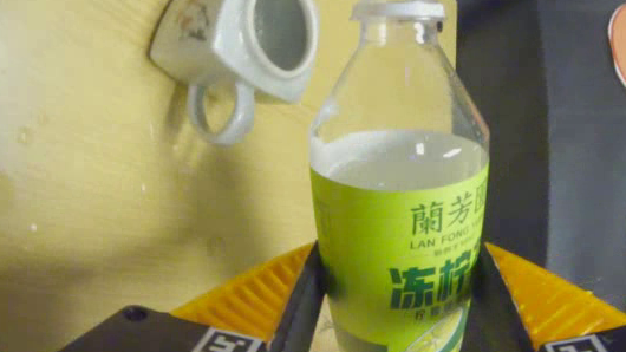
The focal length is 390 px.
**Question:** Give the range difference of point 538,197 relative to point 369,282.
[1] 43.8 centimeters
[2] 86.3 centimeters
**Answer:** 1

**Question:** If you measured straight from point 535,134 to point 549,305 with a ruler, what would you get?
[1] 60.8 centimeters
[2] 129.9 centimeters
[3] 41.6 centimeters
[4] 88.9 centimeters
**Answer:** 1

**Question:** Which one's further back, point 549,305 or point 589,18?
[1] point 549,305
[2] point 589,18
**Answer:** 2

